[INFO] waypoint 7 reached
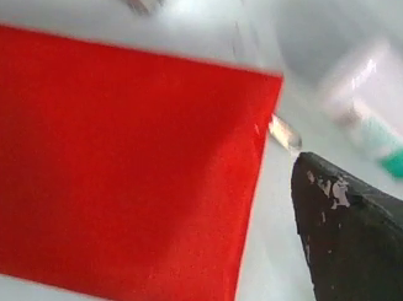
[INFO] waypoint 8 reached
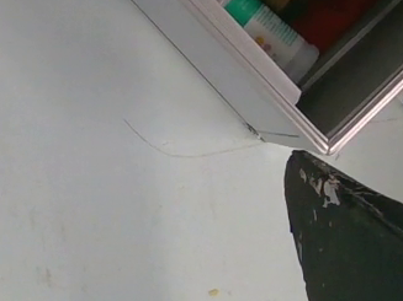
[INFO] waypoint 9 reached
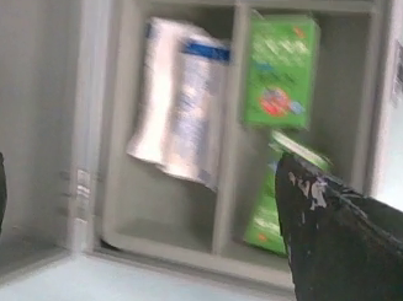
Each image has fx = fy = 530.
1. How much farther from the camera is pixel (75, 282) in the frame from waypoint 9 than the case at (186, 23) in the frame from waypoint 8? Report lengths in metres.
0.231m
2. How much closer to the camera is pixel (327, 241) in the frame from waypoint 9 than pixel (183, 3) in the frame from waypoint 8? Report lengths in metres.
0.099m
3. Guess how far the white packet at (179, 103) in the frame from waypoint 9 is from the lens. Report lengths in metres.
0.312m
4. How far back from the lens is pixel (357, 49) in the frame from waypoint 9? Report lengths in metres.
0.281m
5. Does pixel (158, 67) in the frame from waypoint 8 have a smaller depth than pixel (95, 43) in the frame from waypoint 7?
no
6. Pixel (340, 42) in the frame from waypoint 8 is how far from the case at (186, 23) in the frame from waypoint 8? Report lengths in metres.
0.129m
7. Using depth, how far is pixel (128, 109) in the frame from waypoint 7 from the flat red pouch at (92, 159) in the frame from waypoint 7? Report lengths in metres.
0.034m
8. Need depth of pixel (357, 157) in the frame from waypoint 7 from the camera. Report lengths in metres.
0.283m
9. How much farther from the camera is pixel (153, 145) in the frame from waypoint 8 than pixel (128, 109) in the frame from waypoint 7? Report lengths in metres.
0.047m
